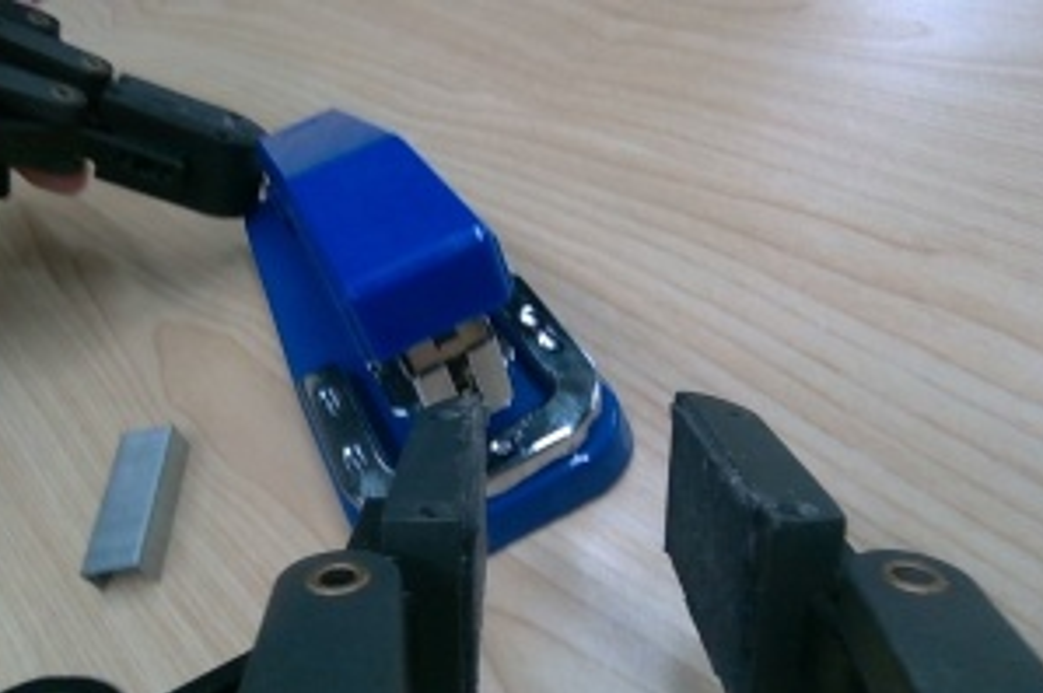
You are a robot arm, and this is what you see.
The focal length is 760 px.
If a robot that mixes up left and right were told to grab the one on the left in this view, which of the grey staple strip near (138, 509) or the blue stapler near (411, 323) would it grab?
the blue stapler

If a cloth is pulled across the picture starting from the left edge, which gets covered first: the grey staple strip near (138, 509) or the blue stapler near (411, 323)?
the grey staple strip

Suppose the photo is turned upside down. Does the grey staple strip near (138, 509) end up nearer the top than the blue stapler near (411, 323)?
yes

